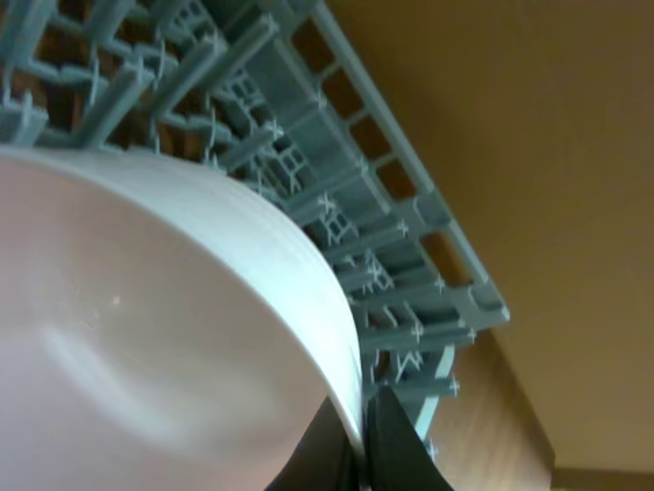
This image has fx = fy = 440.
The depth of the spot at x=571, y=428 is 22 inches.
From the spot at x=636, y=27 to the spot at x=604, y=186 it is 5 inches.
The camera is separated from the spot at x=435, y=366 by 16 inches.
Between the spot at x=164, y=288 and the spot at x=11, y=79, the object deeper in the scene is the spot at x=11, y=79.
